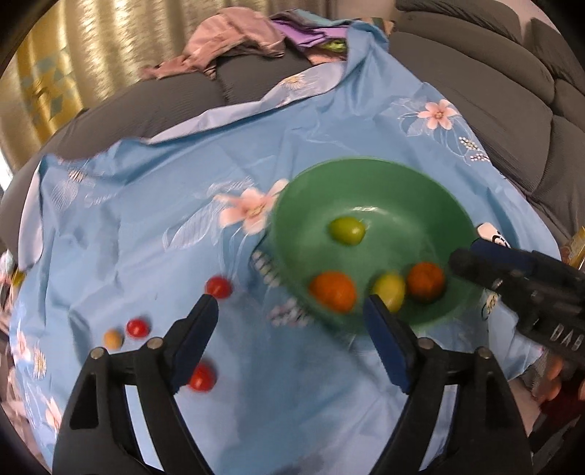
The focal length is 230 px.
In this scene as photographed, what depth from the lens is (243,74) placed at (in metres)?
0.439

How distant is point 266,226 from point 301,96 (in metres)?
0.411

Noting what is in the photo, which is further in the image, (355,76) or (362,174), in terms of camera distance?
(355,76)

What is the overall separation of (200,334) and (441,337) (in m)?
0.224

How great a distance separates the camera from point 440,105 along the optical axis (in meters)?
0.422

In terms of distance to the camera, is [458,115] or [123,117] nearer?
[123,117]

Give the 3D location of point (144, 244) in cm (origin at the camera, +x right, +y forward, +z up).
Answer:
(-19.3, 24.6, -0.8)

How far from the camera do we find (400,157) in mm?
389

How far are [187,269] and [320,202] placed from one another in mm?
179

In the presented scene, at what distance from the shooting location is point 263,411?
0.508 ft

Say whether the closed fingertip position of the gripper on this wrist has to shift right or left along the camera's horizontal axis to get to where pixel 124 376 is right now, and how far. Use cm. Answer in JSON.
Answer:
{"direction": "left", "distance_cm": 6.3}

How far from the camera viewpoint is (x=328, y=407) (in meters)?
0.137

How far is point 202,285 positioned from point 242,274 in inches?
2.15

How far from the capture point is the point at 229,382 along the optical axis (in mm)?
174

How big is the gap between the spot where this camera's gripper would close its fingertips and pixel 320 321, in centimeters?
6.0

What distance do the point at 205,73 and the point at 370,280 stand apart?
0.565 meters

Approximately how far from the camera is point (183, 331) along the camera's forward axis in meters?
0.076

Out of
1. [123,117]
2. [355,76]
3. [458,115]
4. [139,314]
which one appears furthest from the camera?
[355,76]

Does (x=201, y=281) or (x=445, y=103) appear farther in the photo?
(x=445, y=103)

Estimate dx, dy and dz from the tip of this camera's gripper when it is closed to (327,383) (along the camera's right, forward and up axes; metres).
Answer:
(0.028, 0.021, -0.081)

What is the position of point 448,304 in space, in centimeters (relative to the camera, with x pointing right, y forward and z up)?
(13.6, 15.6, -5.8)

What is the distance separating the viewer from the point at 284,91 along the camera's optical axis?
454 mm

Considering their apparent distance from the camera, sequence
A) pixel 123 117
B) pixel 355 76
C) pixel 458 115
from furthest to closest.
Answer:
1. pixel 355 76
2. pixel 458 115
3. pixel 123 117

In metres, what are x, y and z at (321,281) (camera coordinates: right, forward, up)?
(0.025, 0.199, -0.039)

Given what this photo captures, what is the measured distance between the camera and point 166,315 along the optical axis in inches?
8.53

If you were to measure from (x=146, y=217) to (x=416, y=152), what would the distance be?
0.539m

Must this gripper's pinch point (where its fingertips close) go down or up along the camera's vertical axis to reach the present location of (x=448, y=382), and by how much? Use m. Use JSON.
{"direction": "down", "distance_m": 0.018}
